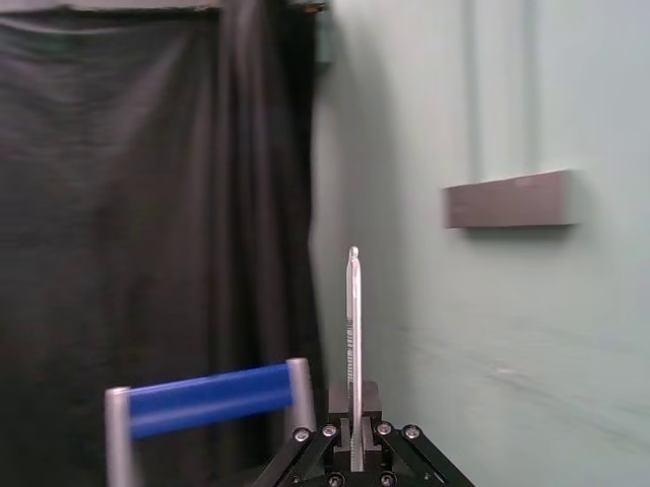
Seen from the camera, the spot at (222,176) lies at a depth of 1.149 metres.
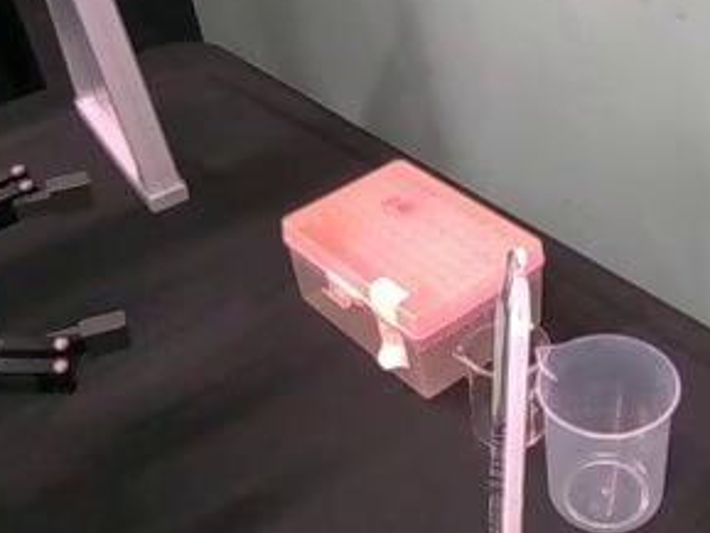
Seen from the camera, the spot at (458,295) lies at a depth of 0.451 metres.
